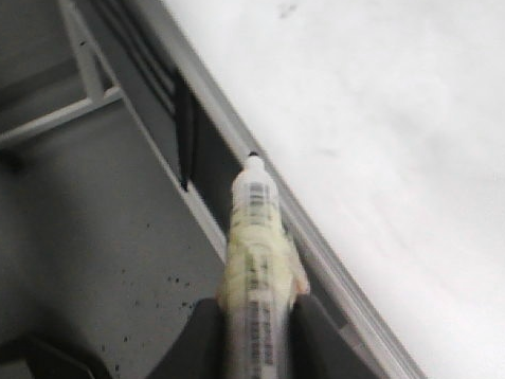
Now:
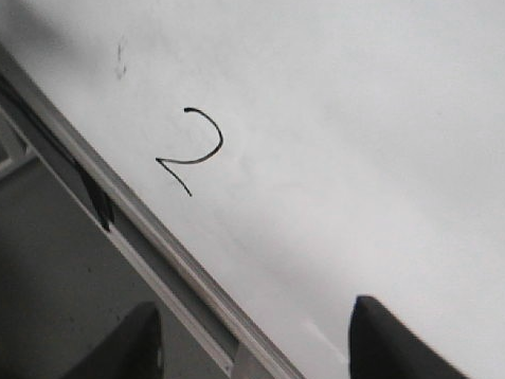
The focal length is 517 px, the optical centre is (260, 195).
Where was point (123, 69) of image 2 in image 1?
[290, 6]
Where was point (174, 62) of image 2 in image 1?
[365, 5]
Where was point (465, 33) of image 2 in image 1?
out of view
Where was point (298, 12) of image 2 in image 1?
out of view
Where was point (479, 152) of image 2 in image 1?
out of view
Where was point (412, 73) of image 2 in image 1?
out of view
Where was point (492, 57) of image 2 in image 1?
out of view
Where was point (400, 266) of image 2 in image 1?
out of view
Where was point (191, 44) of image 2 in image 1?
out of view
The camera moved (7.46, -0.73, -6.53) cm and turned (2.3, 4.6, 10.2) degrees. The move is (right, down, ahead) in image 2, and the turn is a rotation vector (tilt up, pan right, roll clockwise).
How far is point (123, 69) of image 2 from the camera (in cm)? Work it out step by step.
Match in image 1: (290, 6)
Lens distortion: small
Corrected for the turn = (290, 6) rotated by (-2.3, -4.6, -10.2) degrees = (217, 30)
Parallax in x = 217 - 123 = 94 px
Pixels from centre = 217 - 260 = -43 px
Depth = (focal length * move right - pixels from centre * move ahead) / parallax = (517 * 7.46 - (-43) * (-6.53)) / 94 = (3856.82 - 280.79) / 94 = 3576.03 / 94 = 38.0 cm
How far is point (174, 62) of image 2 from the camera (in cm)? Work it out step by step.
Match in image 1: (365, 5)
Lens distortion: small
Corrected for the turn = (365, 5) rotated by (-2.3, -4.6, -10.2) degrees = (289, 18)
Parallax in x = 289 - 174 = 115 px
Pixels from centre = 289 - 260 = 29 px
Depth = (focal length * move right - pixels from centre * move ahead) / parallax = (517 * 7.46 - 29 * (-6.53)) / 115 = (3856.82 - (-189.37)) / 115 = 4046.19 / 115 = 35.2 cm
